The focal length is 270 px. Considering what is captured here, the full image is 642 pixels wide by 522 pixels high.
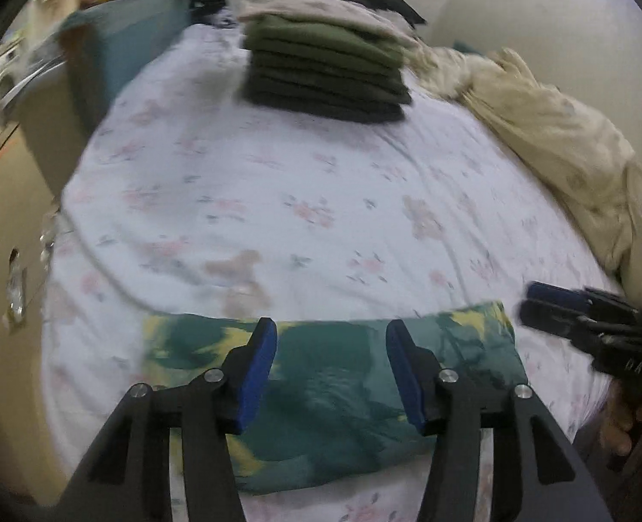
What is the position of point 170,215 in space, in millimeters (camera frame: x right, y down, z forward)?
(-152, -46, 233)

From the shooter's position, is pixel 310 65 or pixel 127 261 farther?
pixel 310 65

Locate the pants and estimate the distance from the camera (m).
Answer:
(328, 394), 0.142 m

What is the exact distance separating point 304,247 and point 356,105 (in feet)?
1.020

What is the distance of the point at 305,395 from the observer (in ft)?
0.457

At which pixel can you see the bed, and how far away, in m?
(285, 196), 0.288 m

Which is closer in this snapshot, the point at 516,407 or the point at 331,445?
the point at 516,407

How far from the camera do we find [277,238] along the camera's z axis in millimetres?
252

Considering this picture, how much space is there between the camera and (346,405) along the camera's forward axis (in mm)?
142

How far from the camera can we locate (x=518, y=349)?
247mm

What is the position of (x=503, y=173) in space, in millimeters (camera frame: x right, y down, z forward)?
(421, -201, 482)

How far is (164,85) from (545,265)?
0.749 meters

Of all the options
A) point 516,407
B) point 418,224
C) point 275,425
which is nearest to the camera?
point 516,407

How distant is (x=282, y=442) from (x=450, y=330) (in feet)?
0.504

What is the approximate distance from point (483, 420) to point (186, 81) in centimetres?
58.0

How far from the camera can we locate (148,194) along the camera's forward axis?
0.786 ft

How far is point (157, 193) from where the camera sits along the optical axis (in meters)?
0.243

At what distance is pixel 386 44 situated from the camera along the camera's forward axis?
332 millimetres

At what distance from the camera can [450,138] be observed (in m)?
0.483
